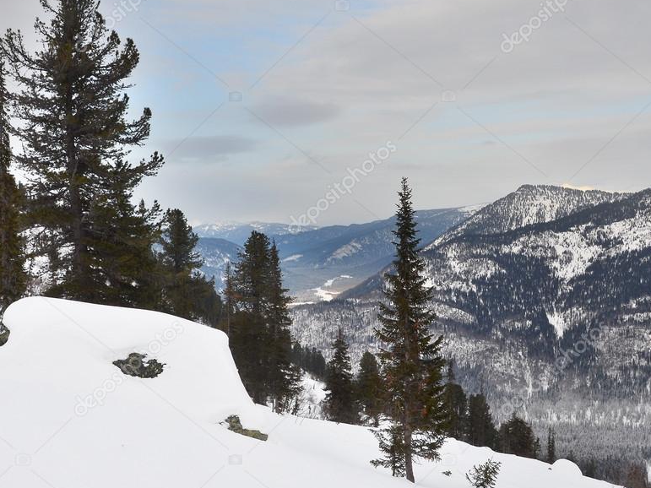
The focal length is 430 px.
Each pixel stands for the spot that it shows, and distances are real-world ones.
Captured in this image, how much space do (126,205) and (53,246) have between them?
3.32 metres

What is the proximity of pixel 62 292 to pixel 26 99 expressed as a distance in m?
7.98

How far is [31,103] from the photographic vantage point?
1656cm

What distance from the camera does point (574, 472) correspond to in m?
29.3

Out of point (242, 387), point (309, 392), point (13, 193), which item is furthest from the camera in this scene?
point (309, 392)

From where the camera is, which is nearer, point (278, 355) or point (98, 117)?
point (98, 117)

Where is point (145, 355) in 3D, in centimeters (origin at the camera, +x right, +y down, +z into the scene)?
(-413, 256, 973)

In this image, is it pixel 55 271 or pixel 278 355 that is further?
pixel 278 355

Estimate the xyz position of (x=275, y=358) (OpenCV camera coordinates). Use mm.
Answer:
(-3781, 8637, 32608)

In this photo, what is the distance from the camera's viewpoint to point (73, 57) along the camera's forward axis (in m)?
16.7

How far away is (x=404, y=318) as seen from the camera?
721 inches

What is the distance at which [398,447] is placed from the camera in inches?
661

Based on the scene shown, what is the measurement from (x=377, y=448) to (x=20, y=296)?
23.8m

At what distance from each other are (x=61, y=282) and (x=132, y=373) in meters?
11.4

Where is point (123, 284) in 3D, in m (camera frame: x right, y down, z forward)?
(-9.15, 1.83, 19.05)

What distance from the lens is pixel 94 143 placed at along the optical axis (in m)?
17.3

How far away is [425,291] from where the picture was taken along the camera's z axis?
18.4 m

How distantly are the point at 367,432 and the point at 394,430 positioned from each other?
8843mm

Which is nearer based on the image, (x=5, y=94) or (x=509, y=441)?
(x=5, y=94)

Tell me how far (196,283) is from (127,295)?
642 inches

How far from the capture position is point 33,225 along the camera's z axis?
16929mm

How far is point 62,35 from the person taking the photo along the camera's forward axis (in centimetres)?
1695

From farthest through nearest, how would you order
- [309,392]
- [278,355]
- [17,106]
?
[309,392], [278,355], [17,106]
